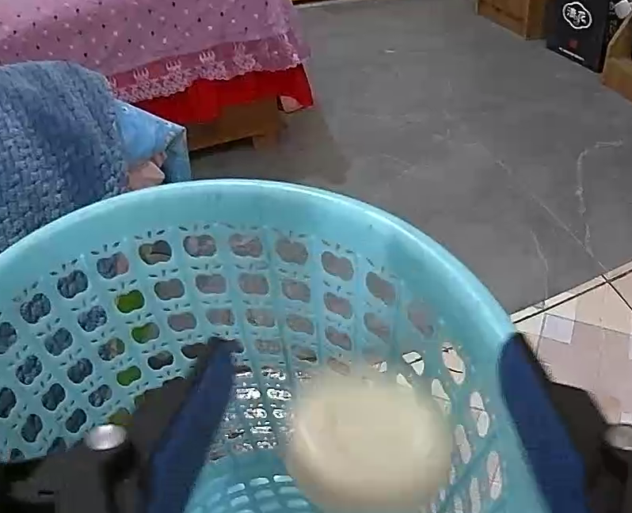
### depth of point (119, 189)
Measure in centimeters. No need to be exact.
39 centimeters

### Can you tell how far point (239, 173) is from the camera? Measure in centimeters. No need to be exact.
114 centimeters

### Farther one, point (564, 151) or point (171, 446)?
point (564, 151)

### Report the depth value at point (422, 318). Measure in centimeters. No need to be exact.
18 centimeters

### Estimate how far from the lens point (202, 247) is. Measure in centimeters. No need to be exact.
23 centimeters

